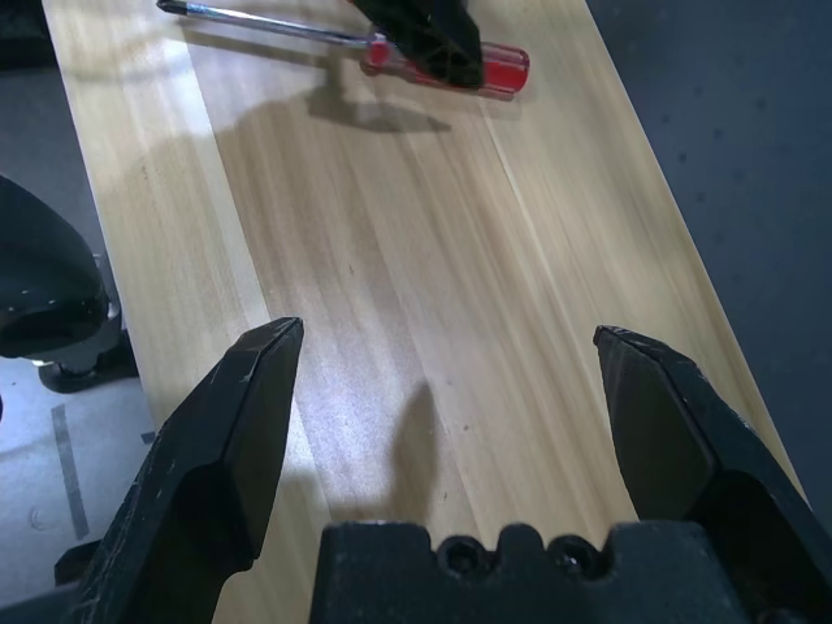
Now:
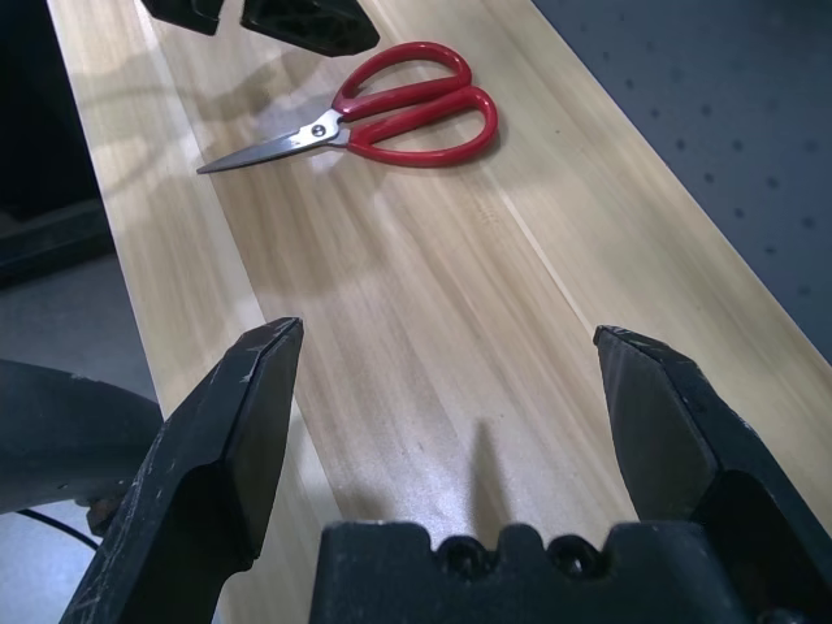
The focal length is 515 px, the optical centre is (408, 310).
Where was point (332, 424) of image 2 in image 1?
[268, 235]
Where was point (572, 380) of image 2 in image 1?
[493, 235]
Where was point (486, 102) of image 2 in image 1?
out of view
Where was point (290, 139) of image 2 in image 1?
out of view
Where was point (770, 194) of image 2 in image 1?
[690, 102]
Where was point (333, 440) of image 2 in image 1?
[268, 249]
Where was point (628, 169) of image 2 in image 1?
[576, 60]
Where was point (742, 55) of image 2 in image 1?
out of view
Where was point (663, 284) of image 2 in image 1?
[585, 169]
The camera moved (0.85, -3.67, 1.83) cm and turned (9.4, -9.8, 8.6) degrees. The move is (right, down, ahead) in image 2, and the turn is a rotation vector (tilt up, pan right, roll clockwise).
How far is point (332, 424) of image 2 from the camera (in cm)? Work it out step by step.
In image 1: (268, 235)
Lens distortion: small
With the camera's turn undone = (268, 235) rotated by (-9.4, 9.8, -8.6) degrees = (357, 335)
Shift in y = 335 - 424 = -89 px
Pixels from centre = 335 - 310 = 25 px
Depth = (focal length · move down - pixels from centre · move ahead) / shift = (515 · (-3.67) - 25 · 1.83) / (-89) = (-1890.05 - 45.75) / (-89) = -1935.8 / (-89) = 21.8 cm
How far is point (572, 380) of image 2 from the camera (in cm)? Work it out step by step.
In image 1: (493, 235)
Lens distortion: small
With the camera's turn undone = (493, 235) rotated by (-9.4, 9.8, -8.6) degrees = (579, 300)
Shift in y = 300 - 380 = -80 px
Pixels from centre = 300 - 310 = -10 px
Depth = (focal length · move down - pixels from centre · move ahead) / shift = (515 · (-3.67) - (-10) · 1.83) / (-80) = (-1890.05 - (-18.3)) / (-80) = -1871.75 / (-80) = 23.4 cm
